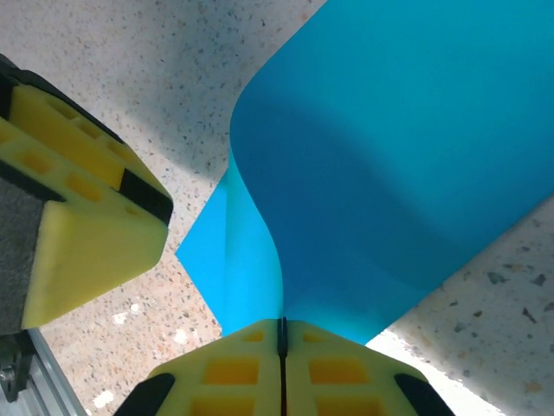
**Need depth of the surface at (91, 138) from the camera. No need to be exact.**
It's about 11 cm away.

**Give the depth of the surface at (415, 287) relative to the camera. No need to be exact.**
Roughly 11 cm from the viewpoint.

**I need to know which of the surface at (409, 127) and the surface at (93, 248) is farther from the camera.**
My answer is the surface at (409, 127).

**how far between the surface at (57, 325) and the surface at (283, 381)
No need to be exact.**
29 cm or so.

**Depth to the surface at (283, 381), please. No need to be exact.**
Somewhere near 6 cm.

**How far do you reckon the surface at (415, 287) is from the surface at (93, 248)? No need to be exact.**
Around 9 cm.

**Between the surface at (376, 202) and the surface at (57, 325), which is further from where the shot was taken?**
I'd go with the surface at (57, 325).

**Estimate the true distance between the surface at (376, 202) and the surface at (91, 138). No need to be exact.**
About 10 cm.

